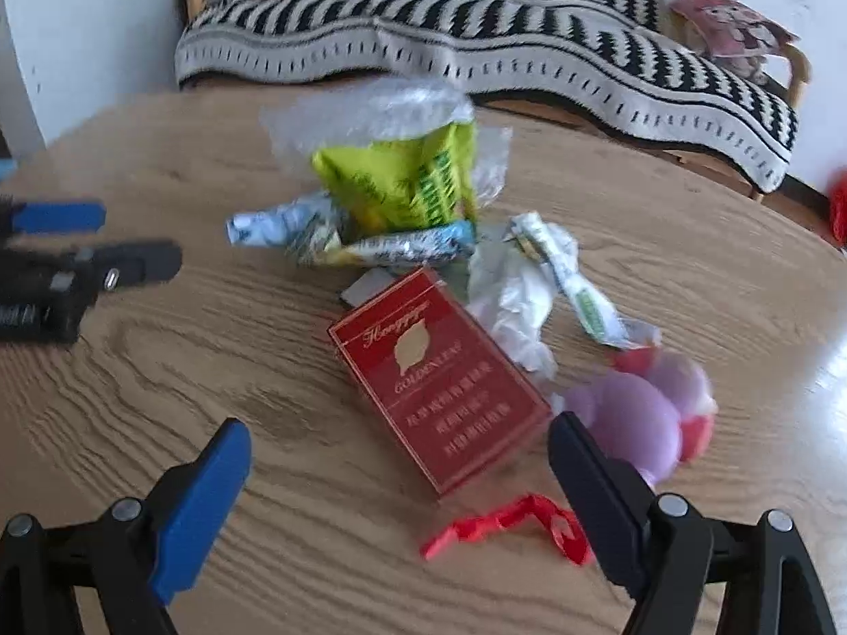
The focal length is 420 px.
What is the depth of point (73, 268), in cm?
10.2
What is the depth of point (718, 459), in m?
0.168
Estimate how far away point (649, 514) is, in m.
0.067
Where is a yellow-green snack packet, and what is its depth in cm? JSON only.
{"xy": [412, 183], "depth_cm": 20.6}
